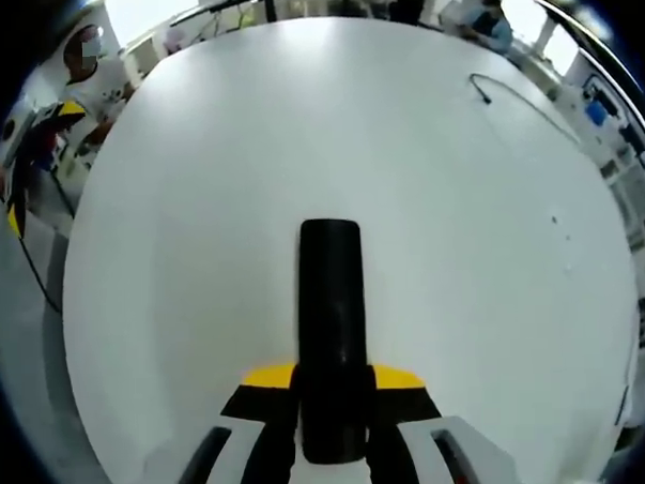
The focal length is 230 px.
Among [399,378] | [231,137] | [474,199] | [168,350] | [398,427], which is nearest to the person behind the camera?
[398,427]

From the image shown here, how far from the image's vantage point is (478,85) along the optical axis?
257 mm

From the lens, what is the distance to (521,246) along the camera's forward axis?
0.481 ft

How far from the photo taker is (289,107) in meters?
0.203

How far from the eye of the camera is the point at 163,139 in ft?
0.651

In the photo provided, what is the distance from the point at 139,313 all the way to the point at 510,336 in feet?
0.966

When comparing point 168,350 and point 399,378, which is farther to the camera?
point 168,350

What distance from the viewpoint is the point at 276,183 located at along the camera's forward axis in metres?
0.167

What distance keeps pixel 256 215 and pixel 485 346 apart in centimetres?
19.3

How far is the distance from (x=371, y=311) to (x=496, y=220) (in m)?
0.140

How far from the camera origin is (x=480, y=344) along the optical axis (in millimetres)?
120

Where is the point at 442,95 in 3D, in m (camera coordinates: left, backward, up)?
(-0.156, -0.224, 0.197)

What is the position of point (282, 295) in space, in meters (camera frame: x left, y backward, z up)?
(0.025, -0.137, -0.033)

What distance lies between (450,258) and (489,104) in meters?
0.297

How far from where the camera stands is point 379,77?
0.232 metres

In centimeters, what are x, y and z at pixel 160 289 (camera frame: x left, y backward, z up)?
(12.3, -13.7, -3.4)

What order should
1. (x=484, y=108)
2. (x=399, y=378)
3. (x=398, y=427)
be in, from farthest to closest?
(x=484, y=108) > (x=399, y=378) > (x=398, y=427)

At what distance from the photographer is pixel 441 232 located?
0.151m

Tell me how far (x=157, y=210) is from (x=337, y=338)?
0.182m

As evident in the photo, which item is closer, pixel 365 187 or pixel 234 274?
pixel 234 274

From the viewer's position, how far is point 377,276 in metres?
0.140

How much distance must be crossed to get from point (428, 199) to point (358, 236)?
6.9cm
